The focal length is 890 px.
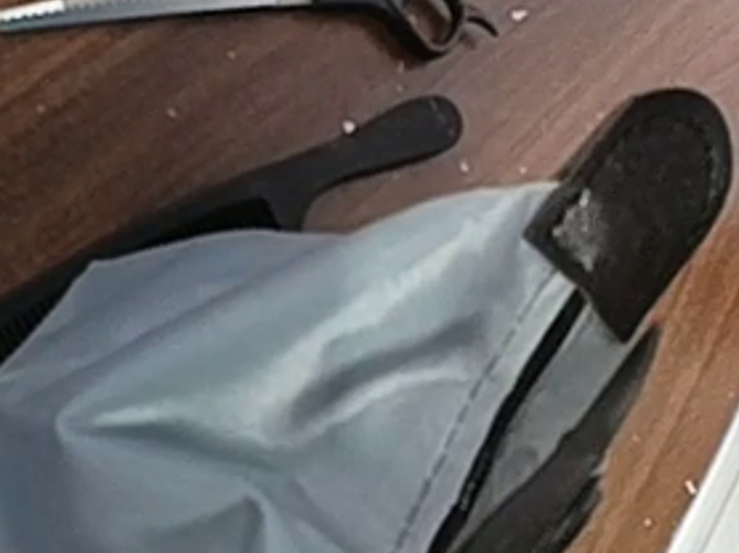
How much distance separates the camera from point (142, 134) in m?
0.21

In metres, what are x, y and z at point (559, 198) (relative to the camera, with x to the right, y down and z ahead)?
(0.027, -0.011, 0.126)

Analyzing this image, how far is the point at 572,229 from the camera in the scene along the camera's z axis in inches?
4.95

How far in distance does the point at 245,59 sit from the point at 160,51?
0.082 ft

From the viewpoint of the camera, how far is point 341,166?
0.790ft

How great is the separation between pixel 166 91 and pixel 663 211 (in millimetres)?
129

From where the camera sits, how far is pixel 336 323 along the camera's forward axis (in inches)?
4.44

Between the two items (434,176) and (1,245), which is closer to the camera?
(1,245)

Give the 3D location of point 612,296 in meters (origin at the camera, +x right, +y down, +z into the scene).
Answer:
(0.036, 0.003, 0.128)

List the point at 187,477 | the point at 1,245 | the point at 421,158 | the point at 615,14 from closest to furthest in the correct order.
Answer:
the point at 187,477 < the point at 1,245 < the point at 421,158 < the point at 615,14

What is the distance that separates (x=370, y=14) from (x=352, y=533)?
7.71 inches

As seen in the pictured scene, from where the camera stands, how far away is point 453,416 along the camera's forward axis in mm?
110

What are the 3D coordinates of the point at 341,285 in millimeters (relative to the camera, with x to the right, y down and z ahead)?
(-4, 1, 115)

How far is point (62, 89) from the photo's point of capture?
196mm

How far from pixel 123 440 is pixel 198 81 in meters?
0.13

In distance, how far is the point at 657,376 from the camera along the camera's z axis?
12.54 inches

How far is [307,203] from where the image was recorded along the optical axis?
230mm

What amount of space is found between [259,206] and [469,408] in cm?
12.1

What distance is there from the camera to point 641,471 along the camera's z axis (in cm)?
30.2

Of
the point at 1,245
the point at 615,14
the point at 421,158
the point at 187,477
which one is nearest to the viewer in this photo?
the point at 187,477

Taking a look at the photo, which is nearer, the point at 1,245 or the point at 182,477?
the point at 182,477

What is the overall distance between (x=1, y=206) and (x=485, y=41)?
0.587ft

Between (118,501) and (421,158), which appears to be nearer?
(118,501)
